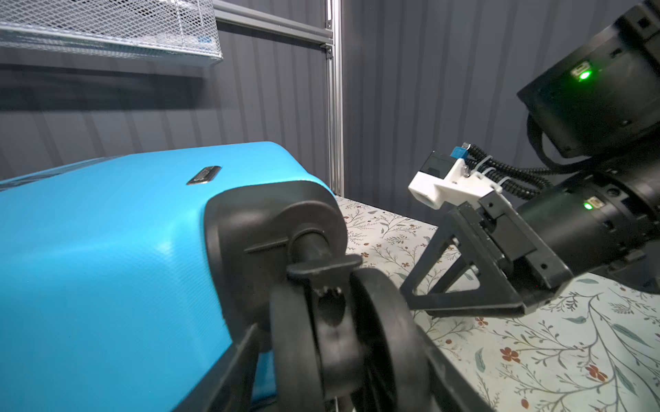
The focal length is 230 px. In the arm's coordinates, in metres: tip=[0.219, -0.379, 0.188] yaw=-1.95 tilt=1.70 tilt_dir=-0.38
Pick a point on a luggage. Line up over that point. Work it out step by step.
Luggage: pixel (107, 250)
Where the gripper would land: (328, 340)
Error right in the picture ≈ -0.080 m
Error up in the picture ≈ 0.003 m
Picture right, in the arm's axes = (cos(yaw), sin(yaw)) = (cos(-1.95), sin(-1.95)) = (-0.370, -0.929)
Picture up, in the arm's axes = (-sin(yaw), cos(yaw)) = (0.929, -0.370)
Move = error right × picture right + error up × picture up = -0.080 × (-0.370, -0.929) + 0.003 × (0.929, -0.370) = (0.032, 0.073) m
New position = tip + move = (0.219, -0.379) + (0.032, 0.073) = (0.251, -0.306) m
Length of the move = √(0.032² + 0.073²) = 0.080 m
Lined up before moving (within 0.02 m)? 0.080 ≥ 0.02, so no
